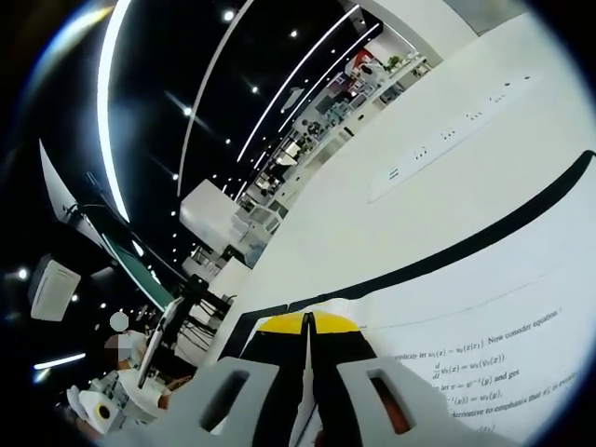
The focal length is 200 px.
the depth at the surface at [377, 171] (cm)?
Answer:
Somewhere near 26.8 cm.
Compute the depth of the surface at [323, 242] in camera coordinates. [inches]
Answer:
About 10.3 in from the camera.
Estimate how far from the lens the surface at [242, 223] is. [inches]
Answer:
I'd estimate 143.9 in.
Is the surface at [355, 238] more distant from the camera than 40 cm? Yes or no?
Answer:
no
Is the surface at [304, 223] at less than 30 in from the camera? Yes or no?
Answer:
yes
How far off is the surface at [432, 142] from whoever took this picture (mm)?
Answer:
Its depth is about 177 mm.
